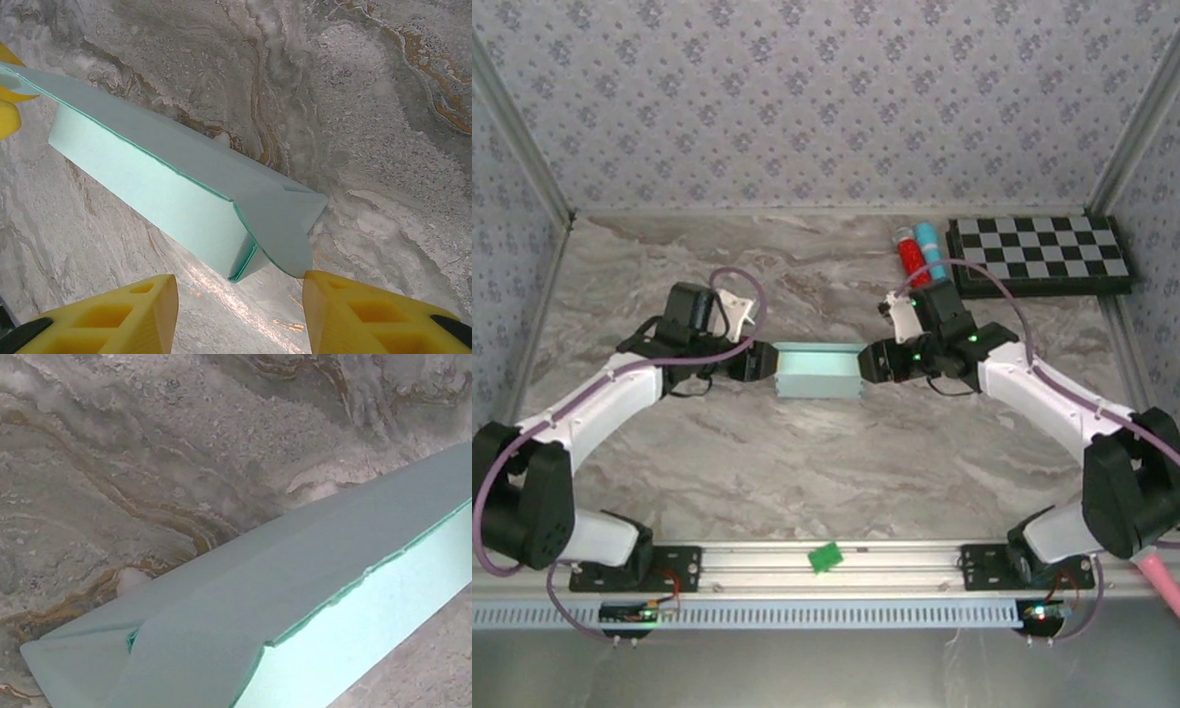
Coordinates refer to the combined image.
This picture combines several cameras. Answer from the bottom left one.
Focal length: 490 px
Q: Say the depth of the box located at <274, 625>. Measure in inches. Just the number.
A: 3.7
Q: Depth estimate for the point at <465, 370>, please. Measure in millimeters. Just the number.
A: 422
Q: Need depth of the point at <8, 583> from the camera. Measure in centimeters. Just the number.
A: 18.9
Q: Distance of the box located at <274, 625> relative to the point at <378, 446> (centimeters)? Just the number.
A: 26.9
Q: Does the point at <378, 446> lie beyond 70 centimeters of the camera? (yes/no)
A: no
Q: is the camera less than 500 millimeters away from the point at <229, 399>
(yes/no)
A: yes
